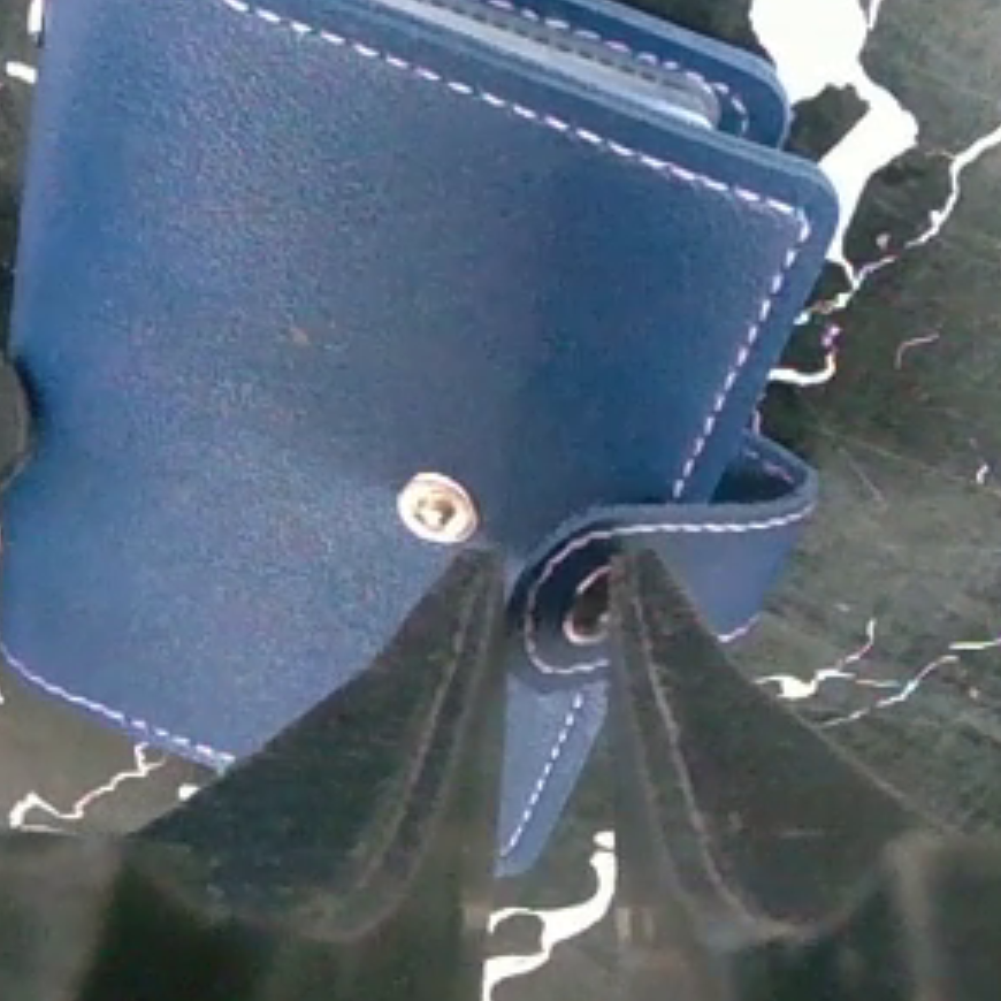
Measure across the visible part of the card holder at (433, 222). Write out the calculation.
True span: about 8.5 cm
Edges: (23, 249), (808, 514)
Apparent span = sqrt((808 - 23)^2 + (514 - 249)^2) = 829 px
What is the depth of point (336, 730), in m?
0.095
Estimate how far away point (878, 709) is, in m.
0.188
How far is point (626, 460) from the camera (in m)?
0.148
